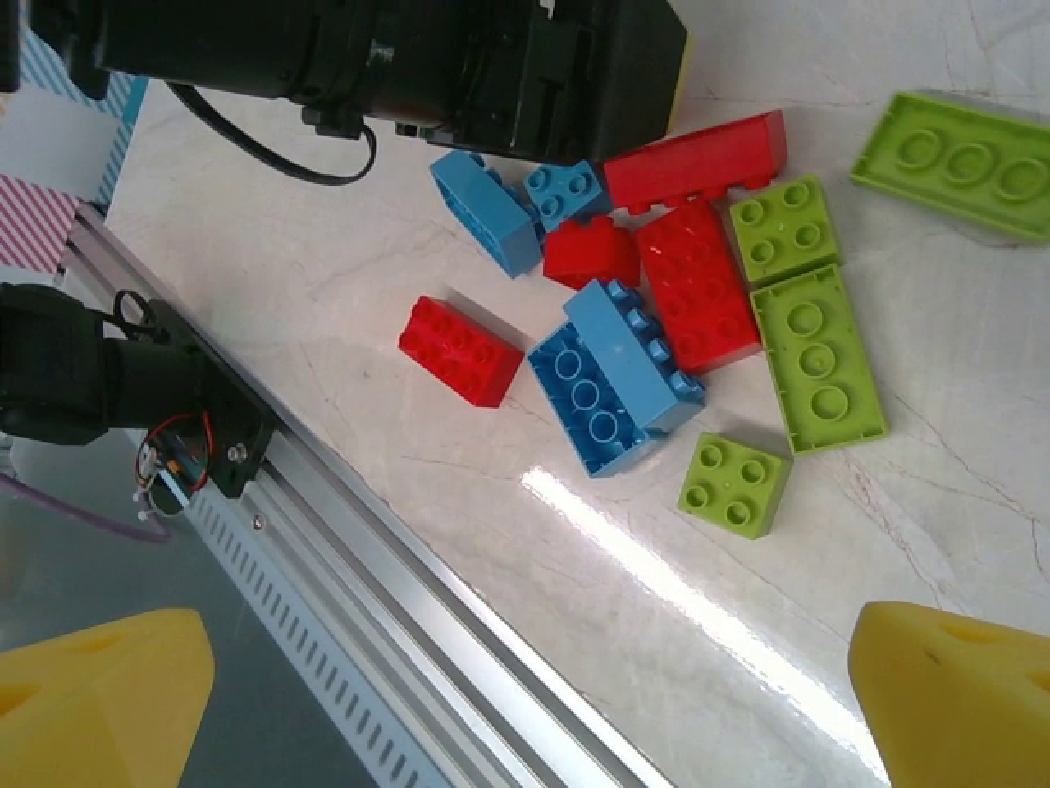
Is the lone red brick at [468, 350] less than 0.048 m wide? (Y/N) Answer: Y
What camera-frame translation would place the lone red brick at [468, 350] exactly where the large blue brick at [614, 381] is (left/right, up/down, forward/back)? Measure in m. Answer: right by 0.062; down by 0.017; back by 0.062
